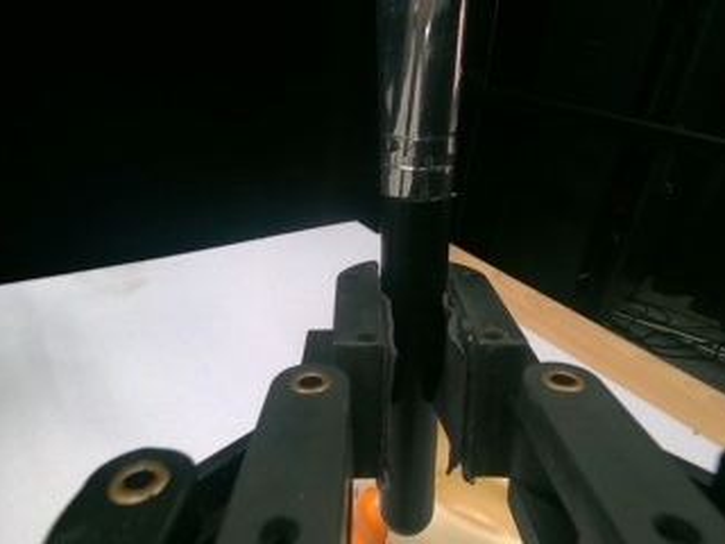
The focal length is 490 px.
**Question:** What's the distance from my viewpoint to point (667, 166) in centimeters? Leave out the unit.
**Answer:** 128.0

**Question:** Where in the image do you see the brush, and how far from the camera (in centimeters)?
**Answer:** (420, 282), 9.0cm

